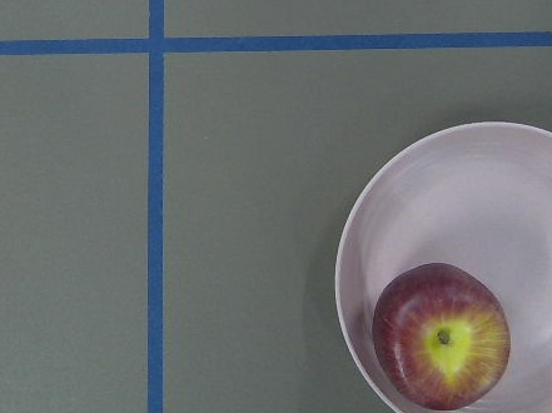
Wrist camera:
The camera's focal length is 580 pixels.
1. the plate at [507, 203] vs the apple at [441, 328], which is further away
The farther one is the plate.
